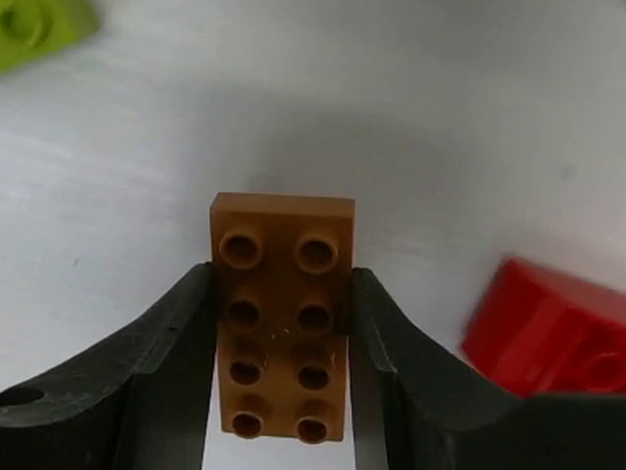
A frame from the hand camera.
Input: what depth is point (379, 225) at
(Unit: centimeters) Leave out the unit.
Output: 16.5
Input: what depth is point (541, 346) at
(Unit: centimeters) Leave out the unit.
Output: 16.1
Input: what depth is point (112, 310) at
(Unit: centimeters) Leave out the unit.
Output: 17.2
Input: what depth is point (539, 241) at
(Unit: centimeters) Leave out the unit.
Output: 17.0
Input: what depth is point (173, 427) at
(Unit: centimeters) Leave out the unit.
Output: 10.0
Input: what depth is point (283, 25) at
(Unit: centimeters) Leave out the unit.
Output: 14.0
